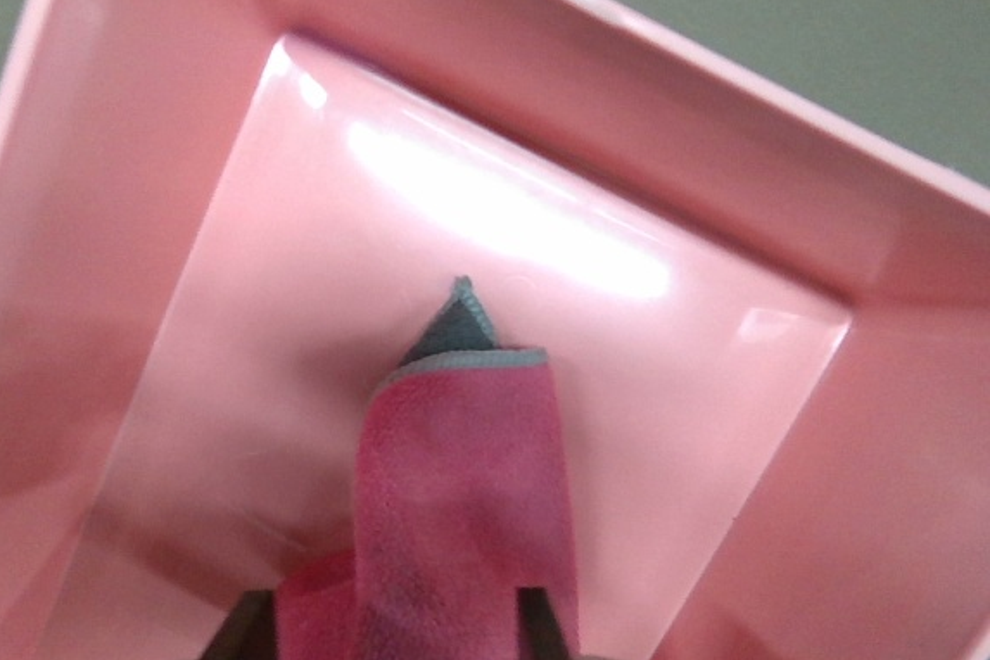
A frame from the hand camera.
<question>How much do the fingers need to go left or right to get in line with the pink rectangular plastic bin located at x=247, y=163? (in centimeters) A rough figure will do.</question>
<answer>Left: 5 centimeters.</answer>
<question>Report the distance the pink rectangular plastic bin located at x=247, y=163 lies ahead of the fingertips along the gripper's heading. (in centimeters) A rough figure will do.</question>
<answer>8 centimeters.</answer>
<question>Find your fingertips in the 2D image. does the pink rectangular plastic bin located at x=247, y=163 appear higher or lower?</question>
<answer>Higher.</answer>
